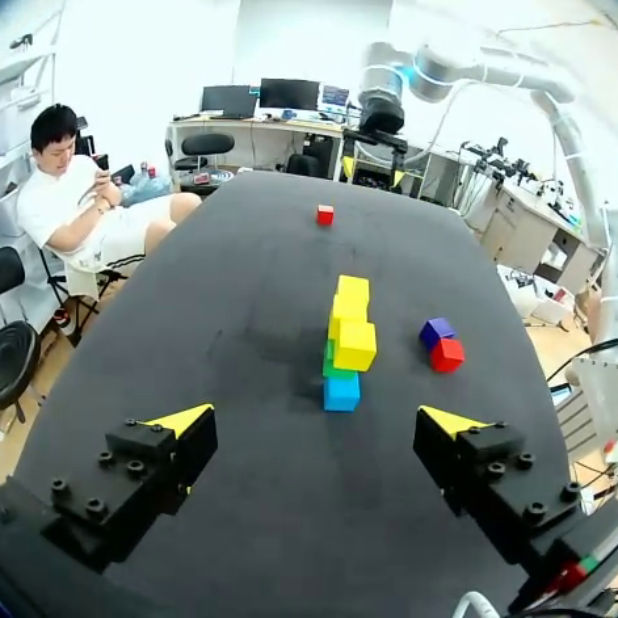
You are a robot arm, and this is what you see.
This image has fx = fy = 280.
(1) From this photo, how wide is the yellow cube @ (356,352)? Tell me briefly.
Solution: About 3.2 cm.
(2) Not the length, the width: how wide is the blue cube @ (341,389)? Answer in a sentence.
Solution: My estimate is 3.4 cm.
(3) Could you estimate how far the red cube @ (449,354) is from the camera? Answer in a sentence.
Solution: The depth is 30.1 cm.
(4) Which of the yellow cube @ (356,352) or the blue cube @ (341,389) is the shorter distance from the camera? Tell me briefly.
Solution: The yellow cube, I think.
